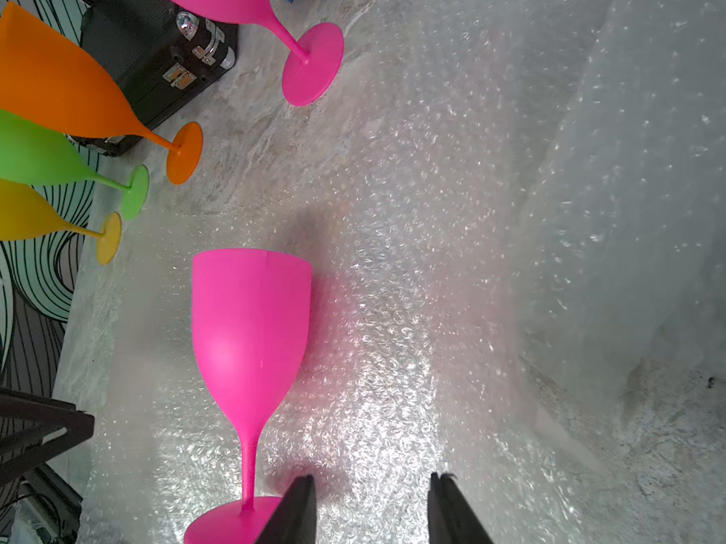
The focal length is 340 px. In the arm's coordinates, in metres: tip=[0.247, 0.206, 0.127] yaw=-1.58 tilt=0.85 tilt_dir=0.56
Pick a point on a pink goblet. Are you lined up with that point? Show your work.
Pink goblet: pixel (251, 287)
Spot straight below the gripper: (473, 440)
Error right in the picture ~ -0.120 m
Error up in the picture ~ 0.085 m
Picture right, in the arm's axes = (cos(yaw), sin(yaw)) = (cos(-1.58), sin(-1.58)) = (-0.009, -1.000)
Picture up, in the arm's axes = (-sin(yaw), cos(yaw)) = (1.000, -0.009)
Move = error right * picture right + error up * picture up = -0.120 * (-0.009, -1.000) + 0.085 * (1.000, -0.009) = (0.086, 0.119) m
New position = tip + move = (0.247, 0.206) + (0.086, 0.119) = (0.333, 0.325) m
Length of the move = sqrt(0.086**2 + 0.119**2) = 0.147 m
Lined up (within 0.02 m)? 0.147 >= 0.02, so no
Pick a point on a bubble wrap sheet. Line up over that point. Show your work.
Bubble wrap sheet: pixel (459, 187)
Spot straight below the gripper: (473, 440)
Error right in the picture ~ 0.002 m
Error up in the picture ~ 0.143 m
Picture right, in the arm's axes = (cos(yaw), sin(yaw)) = (cos(-1.58), sin(-1.58)) = (-0.009, -1.000)
Picture up, in the arm's axes = (-sin(yaw), cos(yaw)) = (1.000, -0.009)
Move = error right * picture right + error up * picture up = 0.002 * (-0.009, -1.000) + 0.143 * (1.000, -0.009) = (0.143, -0.003) m
New position = tip + move = (0.247, 0.206) + (0.143, -0.003) = (0.390, 0.203) m
Length of the move = sqrt(0.143**2 + (-0.003)**2) = 0.143 m
Already lined up (within 0.02 m)? 0.143 >= 0.02, so no
